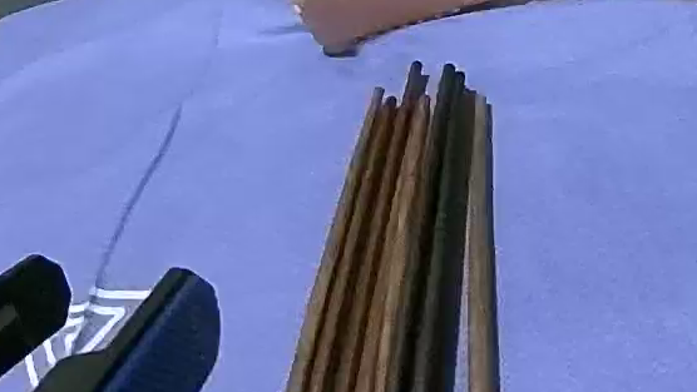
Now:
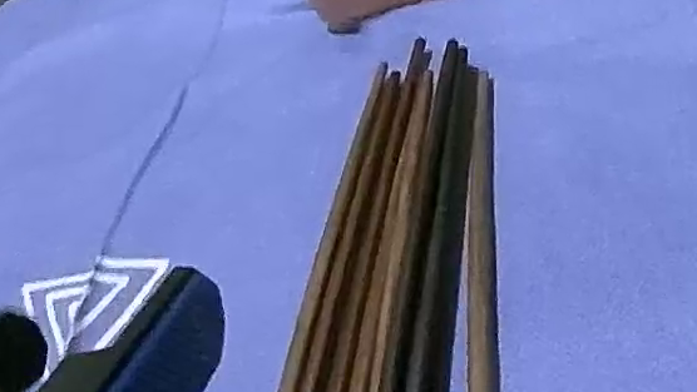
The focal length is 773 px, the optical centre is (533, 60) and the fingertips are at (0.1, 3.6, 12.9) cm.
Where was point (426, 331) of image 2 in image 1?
[427, 361]
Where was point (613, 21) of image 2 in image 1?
[611, 40]
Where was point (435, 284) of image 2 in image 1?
[435, 314]
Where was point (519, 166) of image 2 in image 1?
[516, 179]
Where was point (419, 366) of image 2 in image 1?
out of view
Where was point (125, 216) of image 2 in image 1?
[124, 230]
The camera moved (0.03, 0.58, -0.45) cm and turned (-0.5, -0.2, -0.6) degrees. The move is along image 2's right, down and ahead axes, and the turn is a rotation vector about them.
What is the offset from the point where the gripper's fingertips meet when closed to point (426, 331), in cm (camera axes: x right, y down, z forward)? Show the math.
Same point in image 1: (427, 361)
Lens distortion: too large to triangulate
Estimated depth: about 21.3 cm
Right of the camera: about -3.1 cm
Down from the camera: about 7.9 cm
Offset = (right, down, depth) - fingertips = (-3.1, 7.9, 21.3) - (0.1, 3.6, 12.9) = (-3.2, 4.3, 8.4) cm
Between the fingers? no
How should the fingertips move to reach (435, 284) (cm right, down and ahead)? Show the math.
Same point in image 1: (435, 314)
Lens distortion: too large to triangulate
Estimated depth: about 22.8 cm
Right of the camera: about -3.0 cm
Down from the camera: about 6.9 cm
Offset = (right, down, depth) - fingertips = (-3.0, 6.9, 22.8) - (0.1, 3.6, 12.9) = (-3.1, 3.3, 9.9) cm
Between the fingers? no
